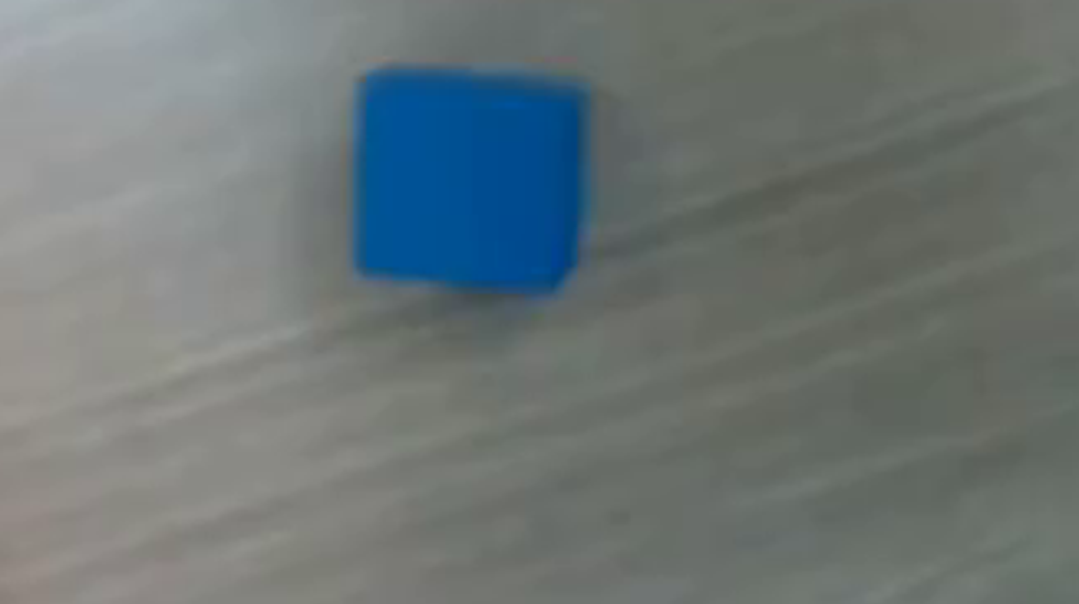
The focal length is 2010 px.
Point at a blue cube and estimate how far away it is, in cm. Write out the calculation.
Pixel: (470, 160)
Endpoints: (358, 172), (582, 187)
Size in pixels = √((582 − 358)² + (187 − 172)²) = 225 px
True size ≈ 2.8 cm
Depth = focal length × true size ÷ size in pixels = 2010 × 2.8 ÷ 225 = 25.0 cm
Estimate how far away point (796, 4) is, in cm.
26.9
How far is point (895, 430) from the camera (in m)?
0.284
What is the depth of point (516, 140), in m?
0.247
